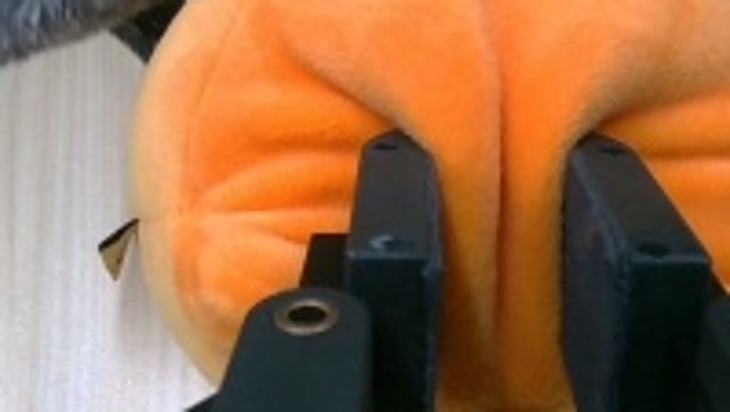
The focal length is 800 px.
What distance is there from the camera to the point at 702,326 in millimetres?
71

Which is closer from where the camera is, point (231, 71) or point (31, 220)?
point (231, 71)

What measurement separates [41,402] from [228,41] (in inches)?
5.13

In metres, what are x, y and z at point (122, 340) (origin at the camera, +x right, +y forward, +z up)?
(-0.061, 0.208, -0.034)

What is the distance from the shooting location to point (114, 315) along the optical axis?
21.2 cm

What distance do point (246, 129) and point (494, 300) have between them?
3.8 cm

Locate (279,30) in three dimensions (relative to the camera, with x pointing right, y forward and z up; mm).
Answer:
(-11, 102, 23)

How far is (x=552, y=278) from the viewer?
0.096m

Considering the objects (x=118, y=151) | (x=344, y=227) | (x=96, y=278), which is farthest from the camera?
(x=118, y=151)

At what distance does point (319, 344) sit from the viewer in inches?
2.65

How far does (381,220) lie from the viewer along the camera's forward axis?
0.259ft

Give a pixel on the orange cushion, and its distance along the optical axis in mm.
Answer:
[498,92], 94 mm

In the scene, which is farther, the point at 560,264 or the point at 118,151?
the point at 118,151

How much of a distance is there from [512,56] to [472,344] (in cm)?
3.5

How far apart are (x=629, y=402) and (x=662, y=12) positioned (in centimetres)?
4.9

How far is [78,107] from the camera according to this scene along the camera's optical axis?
0.253 meters

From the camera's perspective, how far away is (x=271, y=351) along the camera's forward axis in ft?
0.218

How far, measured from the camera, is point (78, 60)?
26.5 centimetres
